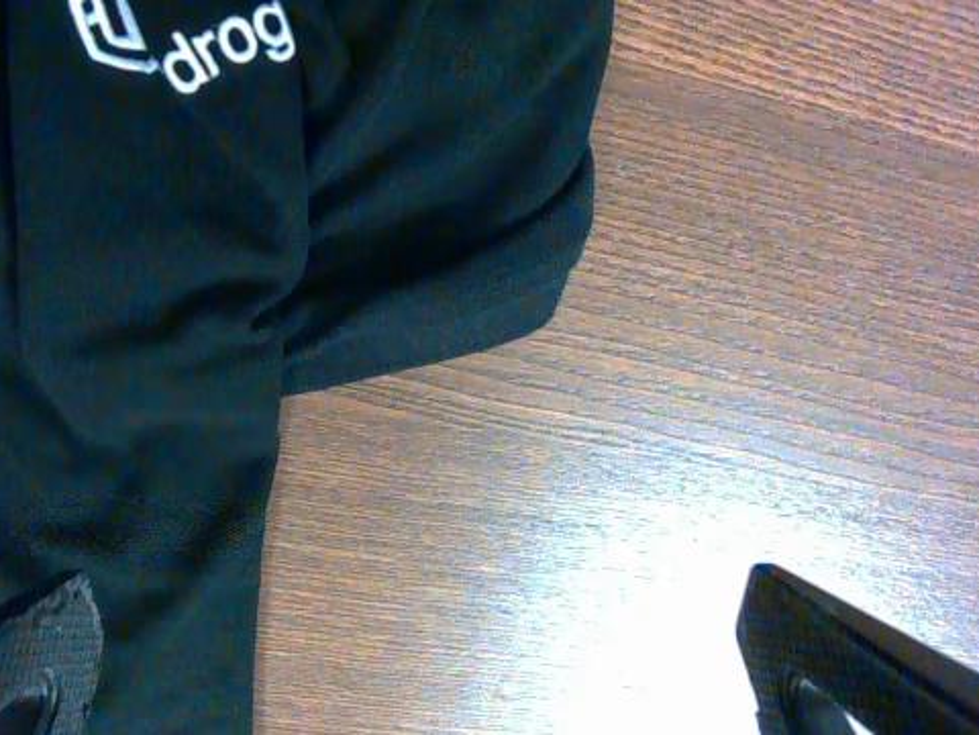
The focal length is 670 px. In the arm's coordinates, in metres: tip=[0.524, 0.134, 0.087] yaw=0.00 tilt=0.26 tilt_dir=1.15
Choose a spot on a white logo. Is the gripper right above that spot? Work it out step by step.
White logo: at (243, 37)
Where the gripper would land: (383, 417)
Error right in the image ~ -0.031 m
Error up in the image ~ 0.092 m
Image right, in the arm's axes = (cos(yaw), sin(yaw)) = (cos(0.00), sin(0.00)) = (1.000, 0.000)
Image up, in the arm's axes = (-sin(yaw), cos(yaw)) = (0.000, 1.000)
Move = error right * image right + error up * image up = -0.031 * (1.000, 0.000) + 0.092 * (0.000, 1.000) = (-0.031, 0.092) m
New position = tip + move = (0.524, 0.134) + (-0.031, 0.092) = (0.493, 0.226) m
Length of the move = sqrt((-0.031)**2 + 0.092**2) = 0.097 m
Lined up (within 0.02 m)? 0.097 >= 0.02, so no
